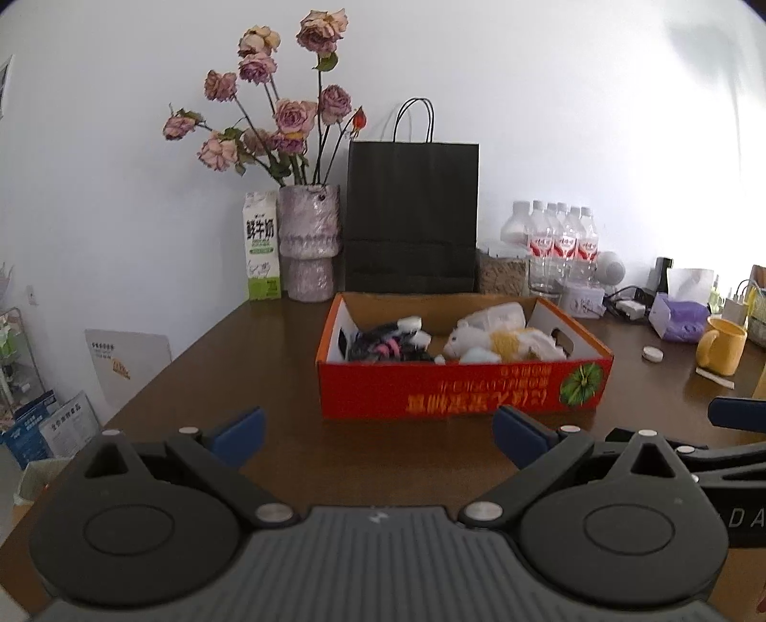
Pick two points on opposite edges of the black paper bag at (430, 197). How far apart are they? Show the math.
Physical size ≈ 24.7 cm
Opposite edges: (347, 194), (477, 199)
Apparent size = √((477 - 347)² + (199 - 194)²) = 130 px
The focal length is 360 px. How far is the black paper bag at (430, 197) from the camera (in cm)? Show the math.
Depth = focal length × physical size / apparent size = 360 × 24.7 / 130 = 68.4 cm
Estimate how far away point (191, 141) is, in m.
0.735
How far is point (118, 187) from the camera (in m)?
0.786
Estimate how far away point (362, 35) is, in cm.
61.7
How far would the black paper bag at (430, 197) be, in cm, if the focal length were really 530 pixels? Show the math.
Depth = focal length × physical size / apparent size = 530 × 24.7 / 130 = 100.7 cm
